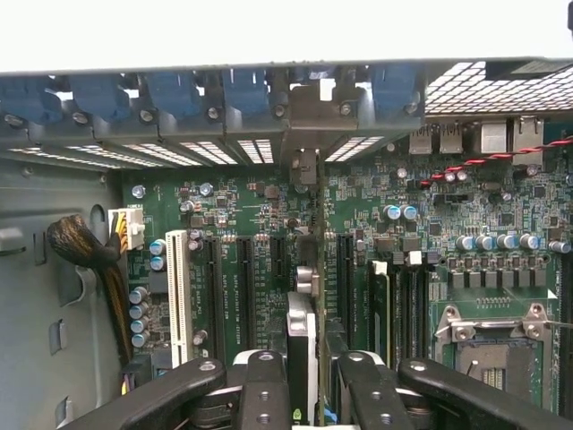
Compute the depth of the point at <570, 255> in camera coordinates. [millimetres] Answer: 220
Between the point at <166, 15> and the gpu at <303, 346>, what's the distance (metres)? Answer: 0.118
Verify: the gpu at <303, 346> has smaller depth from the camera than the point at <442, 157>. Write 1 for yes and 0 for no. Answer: 1
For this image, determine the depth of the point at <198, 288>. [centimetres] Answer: 22.1
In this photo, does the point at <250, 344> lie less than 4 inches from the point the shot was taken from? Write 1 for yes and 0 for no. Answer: 0
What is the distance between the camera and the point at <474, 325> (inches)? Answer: 8.6
